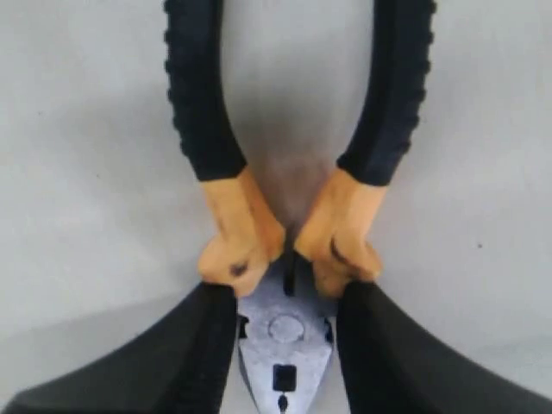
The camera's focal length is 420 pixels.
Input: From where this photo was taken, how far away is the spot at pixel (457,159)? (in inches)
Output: 4.2 inches
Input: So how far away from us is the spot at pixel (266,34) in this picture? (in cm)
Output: 9.6 centimetres
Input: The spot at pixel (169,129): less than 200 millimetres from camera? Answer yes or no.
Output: yes
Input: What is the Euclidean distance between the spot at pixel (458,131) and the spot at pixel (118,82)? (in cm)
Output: 8.2 centimetres
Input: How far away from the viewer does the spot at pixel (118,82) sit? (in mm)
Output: 99 millimetres
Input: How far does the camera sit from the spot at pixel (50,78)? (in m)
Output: 0.099 metres
